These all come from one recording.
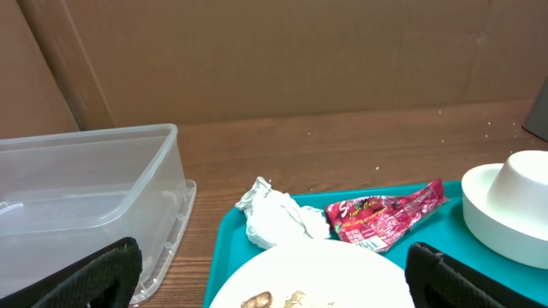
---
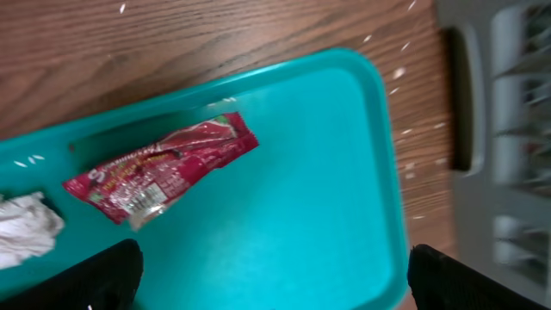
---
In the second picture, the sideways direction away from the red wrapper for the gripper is right.
